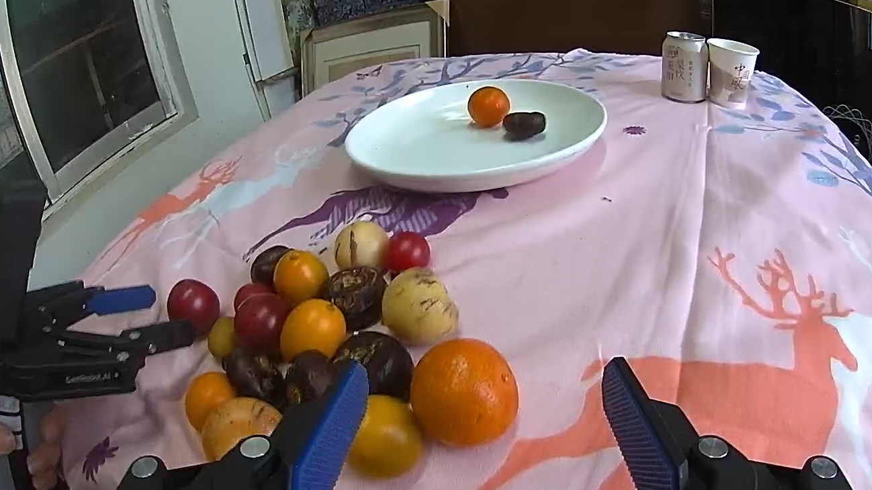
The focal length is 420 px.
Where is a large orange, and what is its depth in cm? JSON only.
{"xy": [464, 392], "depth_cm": 15.6}
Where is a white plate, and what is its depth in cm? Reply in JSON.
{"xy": [417, 150], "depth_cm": 40.8}
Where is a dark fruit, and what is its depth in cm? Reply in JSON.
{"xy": [523, 124], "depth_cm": 38.3}
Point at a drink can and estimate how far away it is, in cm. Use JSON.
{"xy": [685, 76], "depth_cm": 45.6}
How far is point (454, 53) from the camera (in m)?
1.299
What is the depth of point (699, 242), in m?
0.254
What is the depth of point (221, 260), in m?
0.307
